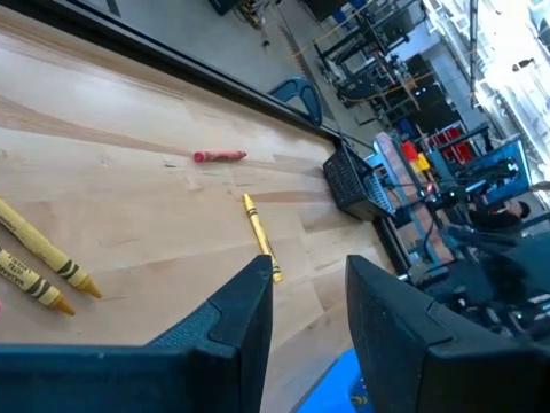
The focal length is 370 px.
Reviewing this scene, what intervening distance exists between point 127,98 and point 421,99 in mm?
4809

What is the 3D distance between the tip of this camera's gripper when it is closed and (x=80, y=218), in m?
0.163

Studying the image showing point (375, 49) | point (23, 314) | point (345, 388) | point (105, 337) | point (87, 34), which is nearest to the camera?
point (23, 314)

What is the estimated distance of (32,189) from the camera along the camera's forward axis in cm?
19.9

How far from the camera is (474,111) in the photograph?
14.035 feet

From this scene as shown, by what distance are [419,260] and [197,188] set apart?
64.1cm

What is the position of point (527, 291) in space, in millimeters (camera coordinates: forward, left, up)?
(380, -264, -89)

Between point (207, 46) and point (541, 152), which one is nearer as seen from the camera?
point (207, 46)

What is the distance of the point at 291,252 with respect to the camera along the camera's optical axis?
0.407 m

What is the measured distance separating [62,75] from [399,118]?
4872mm

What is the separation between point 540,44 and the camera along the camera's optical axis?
3865mm

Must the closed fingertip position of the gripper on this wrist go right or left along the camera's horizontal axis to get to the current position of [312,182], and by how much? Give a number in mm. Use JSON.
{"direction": "right", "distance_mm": 46}

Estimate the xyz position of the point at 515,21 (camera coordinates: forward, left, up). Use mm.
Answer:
(3966, -2605, 2007)

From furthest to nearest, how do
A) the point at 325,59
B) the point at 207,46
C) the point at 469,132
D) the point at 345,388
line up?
1. the point at 325,59
2. the point at 469,132
3. the point at 207,46
4. the point at 345,388

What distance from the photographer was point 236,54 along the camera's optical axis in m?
3.391

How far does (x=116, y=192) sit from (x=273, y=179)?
239 mm

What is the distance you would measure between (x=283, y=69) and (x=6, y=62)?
176.67 inches

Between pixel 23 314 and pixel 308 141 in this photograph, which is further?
pixel 308 141

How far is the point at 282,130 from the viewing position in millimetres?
573

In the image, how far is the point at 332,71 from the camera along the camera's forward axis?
512.7cm

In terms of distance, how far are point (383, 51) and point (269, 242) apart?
4943 millimetres

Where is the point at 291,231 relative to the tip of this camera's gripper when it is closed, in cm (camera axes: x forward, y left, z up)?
(32.5, -0.8, -0.9)

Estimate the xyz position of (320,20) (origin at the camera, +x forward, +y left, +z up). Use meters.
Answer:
(5.203, -0.637, 2.614)

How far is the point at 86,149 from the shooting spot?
0.795 feet

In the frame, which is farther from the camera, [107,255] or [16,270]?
[107,255]

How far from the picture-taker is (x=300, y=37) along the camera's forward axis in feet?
17.312

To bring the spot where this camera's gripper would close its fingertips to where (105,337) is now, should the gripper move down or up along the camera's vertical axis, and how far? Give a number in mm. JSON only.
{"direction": "down", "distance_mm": 49}
